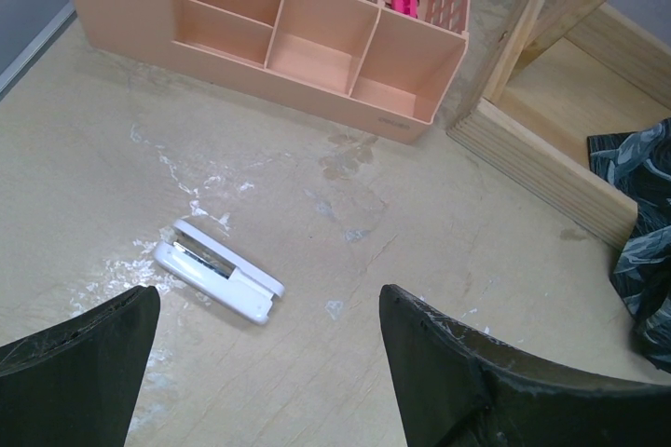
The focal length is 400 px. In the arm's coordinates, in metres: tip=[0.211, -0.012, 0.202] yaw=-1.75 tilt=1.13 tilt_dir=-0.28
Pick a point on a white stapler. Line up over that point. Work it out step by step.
White stapler: pixel (196, 258)
Spot straight below the gripper: (230, 323)
Gap right in the image: about -0.030 m
Gap up in the image: about 0.047 m
Image right, in the arm's axes = (cos(yaw), sin(yaw)) = (cos(-1.75), sin(-1.75)) = (-0.178, -0.984)
Image up, in the arm's axes = (-sin(yaw), cos(yaw)) = (0.984, -0.178)
Move = gap right * image right + gap up * image up = -0.030 * (-0.178, -0.984) + 0.047 * (0.984, -0.178) = (0.052, 0.021) m
Target = tip + move = (0.211, -0.012) + (0.052, 0.021) = (0.263, 0.009) m
Distance to move = sqrt(0.052^2 + 0.021^2) = 0.056 m
Lined up to begin with (within 0.02 m)? 0.056 >= 0.02, so no
